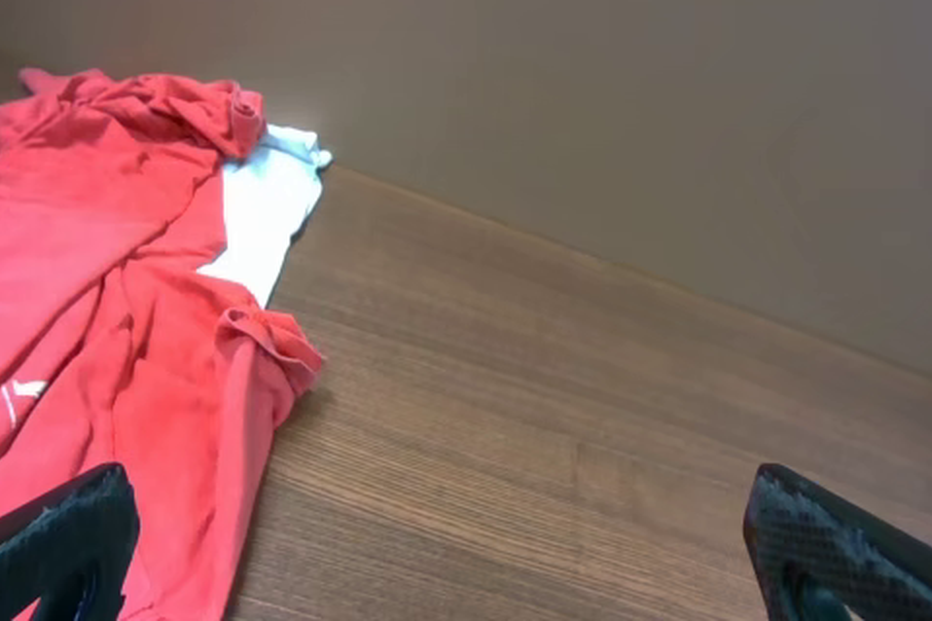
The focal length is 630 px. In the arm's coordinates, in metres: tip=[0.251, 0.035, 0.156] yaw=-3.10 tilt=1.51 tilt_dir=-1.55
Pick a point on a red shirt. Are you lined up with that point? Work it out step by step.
Red shirt: at (20, 312)
Going straight down, the gripper lands: below the image
Offset right in the image ≈ -0.159 m
Offset up in the image ≈ 0.172 m
Image right, in the arm's axes = (cos(yaw), sin(yaw)) = (cos(-3.10), sin(-3.10)) = (-0.999, -0.042)
Image up, in the arm's axes = (-sin(yaw), cos(yaw)) = (0.042, -0.999)
Move = offset right * image right + offset up * image up = -0.159 * (-0.999, -0.042) + 0.172 * (0.042, -0.999) = (0.166, -0.165) m
New position = tip + move = (0.251, 0.035) + (0.166, -0.165) = (0.417, -0.130) m
Distance to move = sqrt(0.166^2 + (-0.165)^2) = 0.234 m
Lined up (within 0.02 m)? 0.234 >= 0.02, so no
